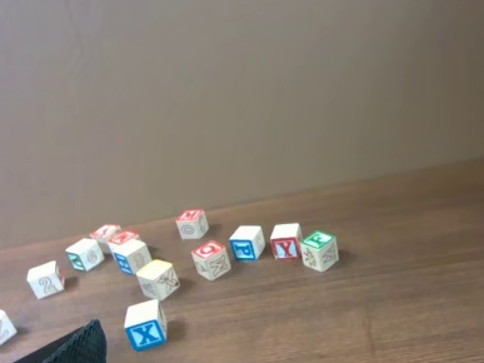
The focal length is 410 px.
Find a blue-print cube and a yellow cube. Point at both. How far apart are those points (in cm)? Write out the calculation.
Blue-print cube: at (145, 327), depth ~ 36.5 cm
Yellow cube: at (156, 278), depth ~ 43.0 cm
Gap in the image plane ~ 3.4 cm
Depth gap = 43.0 - 36.5 = 6.5 cm
Total distance = sqrt(gap in the image plane**2 + depth gap**2) = sqrt(3.4**2 + 6.5**2) = 7.3 cm
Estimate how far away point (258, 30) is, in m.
0.54
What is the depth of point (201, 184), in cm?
61.9
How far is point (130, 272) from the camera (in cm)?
49.9
